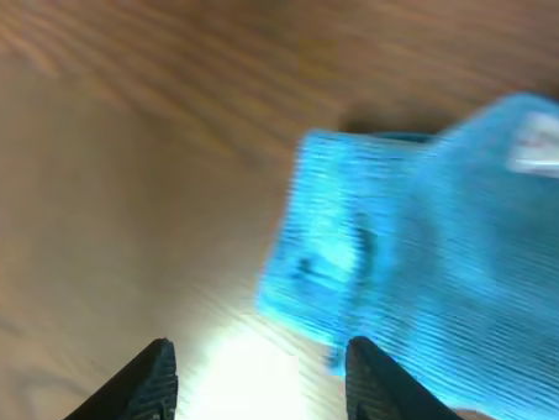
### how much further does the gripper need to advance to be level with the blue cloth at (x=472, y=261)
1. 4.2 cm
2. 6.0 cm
2

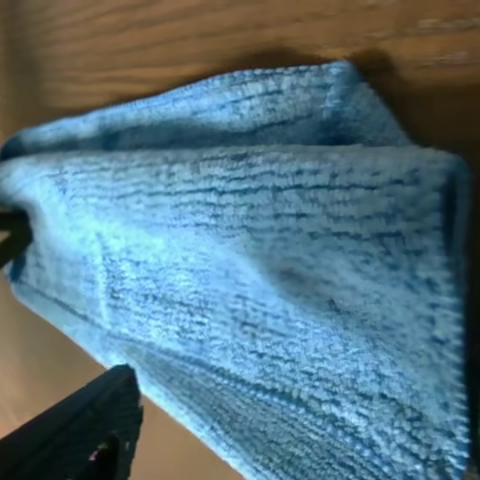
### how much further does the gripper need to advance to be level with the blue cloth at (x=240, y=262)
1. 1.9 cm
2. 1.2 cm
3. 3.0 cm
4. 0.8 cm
3

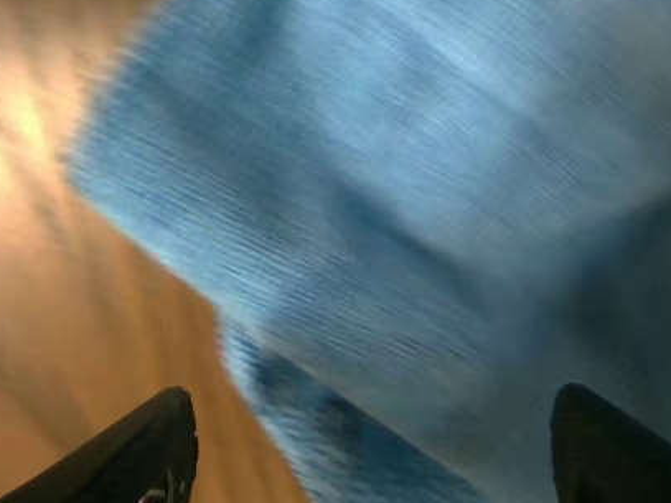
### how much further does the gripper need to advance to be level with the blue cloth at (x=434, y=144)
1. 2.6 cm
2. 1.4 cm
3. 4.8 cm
3

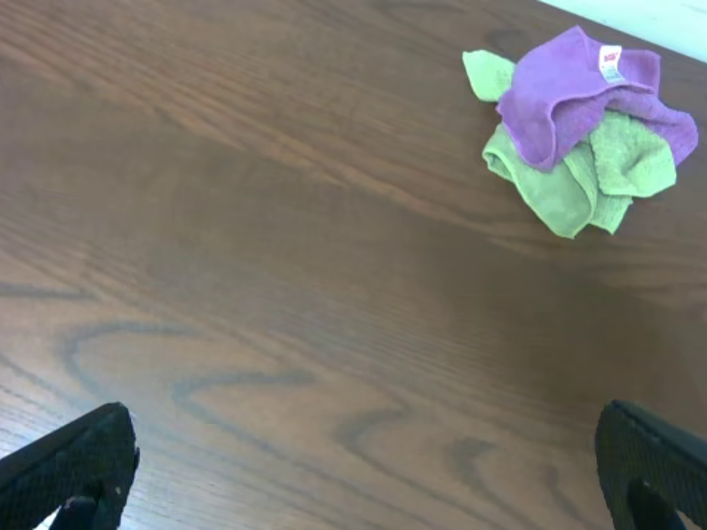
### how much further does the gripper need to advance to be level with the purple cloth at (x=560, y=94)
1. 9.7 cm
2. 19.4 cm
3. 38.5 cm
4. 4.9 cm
3

